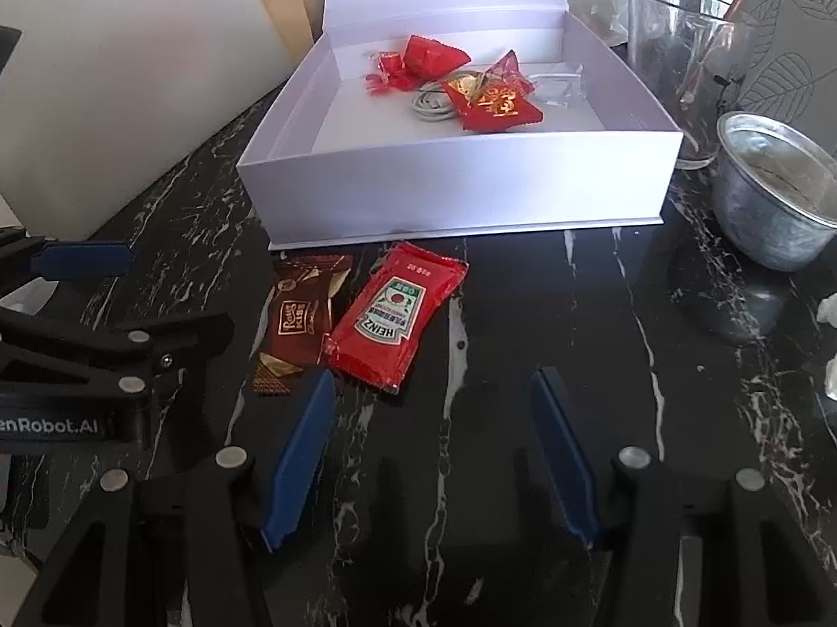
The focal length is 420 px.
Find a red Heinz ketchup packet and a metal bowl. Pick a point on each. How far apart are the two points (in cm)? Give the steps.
Red Heinz ketchup packet: pixel (373, 344), depth ≈ 16.9 cm
Metal bowl: pixel (777, 199), depth ≈ 14.1 cm
Difference across the image ≈ 19.0 cm
Depth difference = 16.9 − 14.1 = 2.8 cm
Straight-line distance = √(difference across the image² + depth difference²) = √(19.0² + 2.8²) = 19.2 cm
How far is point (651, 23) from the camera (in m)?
0.183
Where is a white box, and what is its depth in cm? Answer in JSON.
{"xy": [339, 164], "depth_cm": 18.9}
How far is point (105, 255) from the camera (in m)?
0.168
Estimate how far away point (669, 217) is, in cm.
21.4
